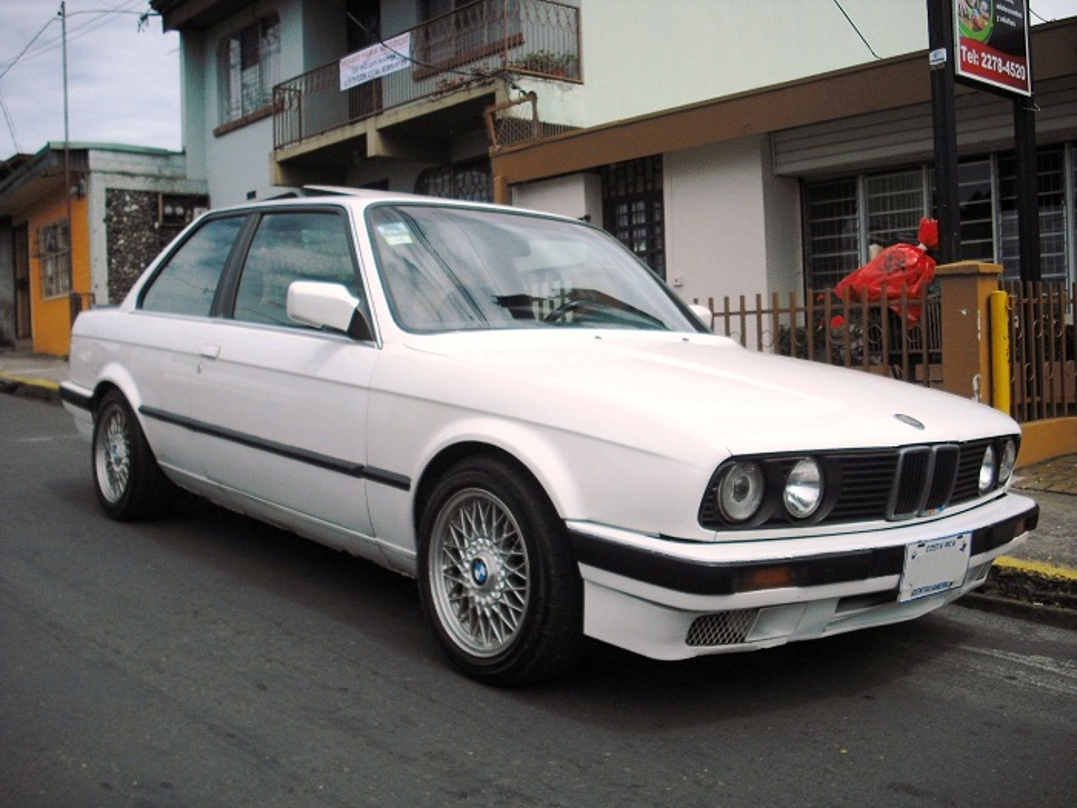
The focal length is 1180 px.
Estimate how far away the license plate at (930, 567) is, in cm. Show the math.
Opposite edges: (898, 601), (971, 534)
Real size ≈ 24.1 cm
Size in the image = √((971 − 898)² + (601 − 534)²) = 99 px
Depth = focal length × real size ÷ size in the image = 1180 × 24.1 ÷ 99 = 287.3 cm
